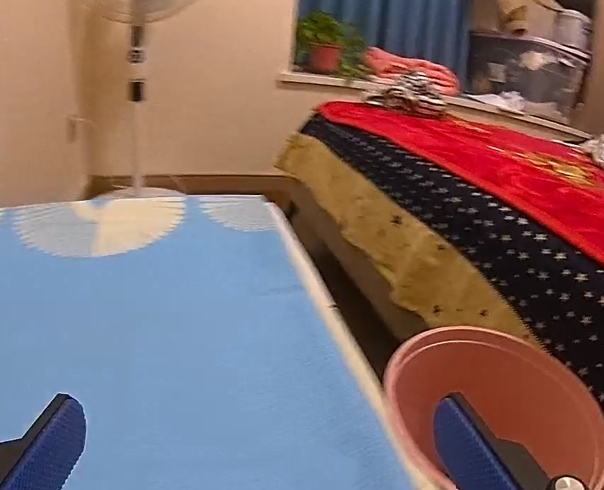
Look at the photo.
Q1. How much distance separates the camera from the worktop at (146, 378) (cm)?
A1. 33.2 centimeters

Q2. Please compute the straight-line distance between the worktop at (146, 378) and pixel (147, 464). I need it in cm.
A2. 9.0 centimeters

Q3. Which is nearer to the camera, would you say: pixel (384, 89) or pixel (525, 129)?
A3. pixel (384, 89)

Q4. What distance separates pixel (384, 89) from pixel (389, 166) (cm)?
A4. 41.0 centimeters

Q5. Quick one: pixel (147, 464) or pixel (389, 166), which is farther out from the camera?
A5. pixel (389, 166)

Q6. Camera distance of pixel (243, 471) (cm)?
A6. 26.2 centimeters

